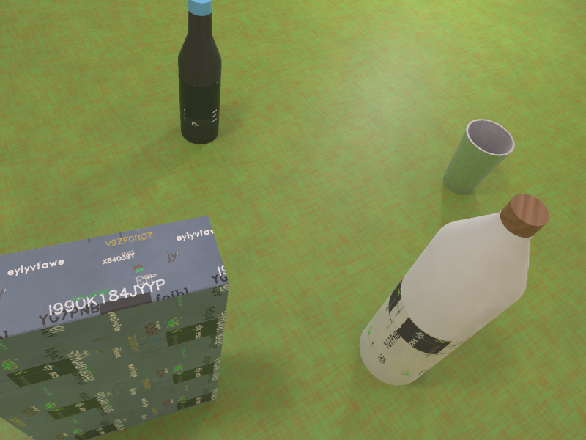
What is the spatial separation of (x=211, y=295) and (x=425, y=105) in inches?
28.25

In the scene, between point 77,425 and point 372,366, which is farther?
point 372,366

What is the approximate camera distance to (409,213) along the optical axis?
2.433 ft

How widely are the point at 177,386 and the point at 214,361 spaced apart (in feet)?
0.179

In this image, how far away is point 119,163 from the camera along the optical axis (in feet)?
2.310

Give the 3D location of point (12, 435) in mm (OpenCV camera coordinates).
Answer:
(-289, 221, 486)

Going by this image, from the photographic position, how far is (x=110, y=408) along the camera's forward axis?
431 millimetres

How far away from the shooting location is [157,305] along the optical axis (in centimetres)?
29.3

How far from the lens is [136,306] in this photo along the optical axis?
285 mm

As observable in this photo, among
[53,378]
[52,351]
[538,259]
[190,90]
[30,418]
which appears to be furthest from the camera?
[538,259]

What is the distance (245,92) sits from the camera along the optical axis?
0.837 metres

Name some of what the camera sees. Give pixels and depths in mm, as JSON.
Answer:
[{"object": "cup", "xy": [475, 159], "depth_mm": 706}, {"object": "bottle", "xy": [453, 290], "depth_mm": 397}]

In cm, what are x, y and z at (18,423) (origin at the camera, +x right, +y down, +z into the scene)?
(-22.1, 16.4, 38.1)

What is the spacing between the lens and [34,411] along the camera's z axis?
0.370 m

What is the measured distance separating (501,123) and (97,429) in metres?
0.835

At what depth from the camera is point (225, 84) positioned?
841 mm

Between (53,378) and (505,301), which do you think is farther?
(505,301)

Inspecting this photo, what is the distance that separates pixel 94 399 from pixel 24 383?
0.285 feet
